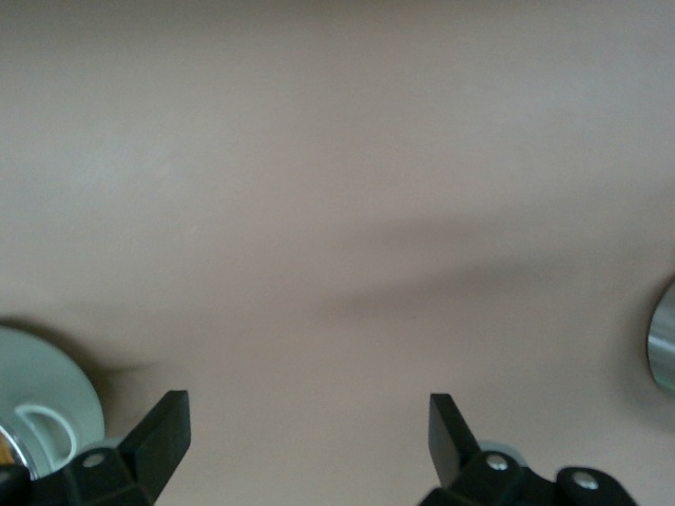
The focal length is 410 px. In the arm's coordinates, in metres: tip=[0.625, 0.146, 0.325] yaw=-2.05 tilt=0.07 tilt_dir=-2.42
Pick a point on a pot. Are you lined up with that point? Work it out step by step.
Pot: at (42, 422)
Going straight down, the gripper lands at: (311, 266)
Offset right in the image ≈ -0.265 m
Offset up in the image ≈ -0.131 m
Image right, in the arm's axes = (cos(yaw), sin(yaw)) = (cos(-2.05), sin(-2.05)) = (-0.461, -0.887)
Image up, in the arm's axes = (-sin(yaw), cos(yaw)) = (0.887, -0.461)
Move = offset right × image right + offset up × image up = -0.265 × (-0.461, -0.887) + (-0.131) × (0.887, -0.461) = (0.006, 0.295) m
New position = tip + move = (0.625, 0.146) + (0.006, 0.295) = (0.631, 0.441) m
Length of the move = √(0.006² + 0.295²) = 0.295 m
Lined up (within 0.02 m)? 0.295 ≥ 0.02, so no
